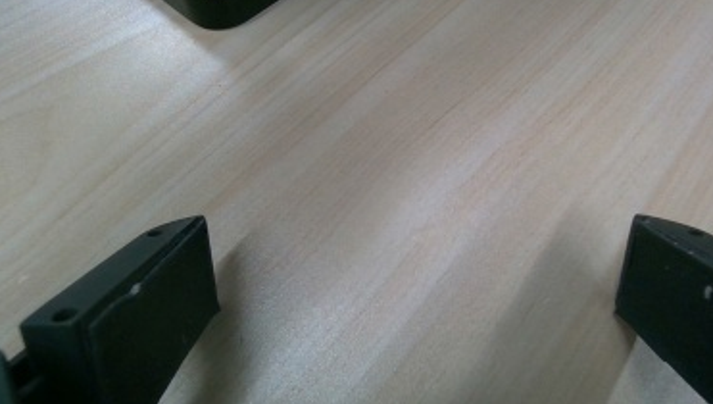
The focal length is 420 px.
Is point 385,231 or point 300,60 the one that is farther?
point 300,60

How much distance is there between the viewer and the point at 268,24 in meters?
0.140

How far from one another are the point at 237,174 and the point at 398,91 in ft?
0.174

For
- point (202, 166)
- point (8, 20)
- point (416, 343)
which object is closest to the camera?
point (416, 343)

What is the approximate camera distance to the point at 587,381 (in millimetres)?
87

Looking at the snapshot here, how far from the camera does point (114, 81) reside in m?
0.131

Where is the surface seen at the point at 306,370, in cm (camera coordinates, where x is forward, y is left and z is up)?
(9.1, 1.1, -3.7)

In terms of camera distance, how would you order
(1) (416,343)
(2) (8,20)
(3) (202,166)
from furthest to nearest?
1. (2) (8,20)
2. (3) (202,166)
3. (1) (416,343)

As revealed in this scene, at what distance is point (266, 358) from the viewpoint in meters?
0.093

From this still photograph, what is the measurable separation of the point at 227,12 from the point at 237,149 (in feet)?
0.163

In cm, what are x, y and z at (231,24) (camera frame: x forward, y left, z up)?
(13.8, 4.1, 5.9)

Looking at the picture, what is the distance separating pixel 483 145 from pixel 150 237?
3.36 inches

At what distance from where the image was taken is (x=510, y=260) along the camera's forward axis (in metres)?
0.100

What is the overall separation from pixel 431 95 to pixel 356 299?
6.5 centimetres

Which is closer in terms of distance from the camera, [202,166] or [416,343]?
[416,343]

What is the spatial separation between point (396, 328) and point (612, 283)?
2.06 inches

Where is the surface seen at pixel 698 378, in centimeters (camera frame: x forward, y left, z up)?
(6.6, -5.6, -2.9)

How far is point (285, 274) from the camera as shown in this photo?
101 mm

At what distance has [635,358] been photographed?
88 millimetres

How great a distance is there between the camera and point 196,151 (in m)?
0.118

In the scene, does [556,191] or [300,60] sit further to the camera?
[300,60]

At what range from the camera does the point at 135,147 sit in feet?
0.392

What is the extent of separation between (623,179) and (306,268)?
87 millimetres
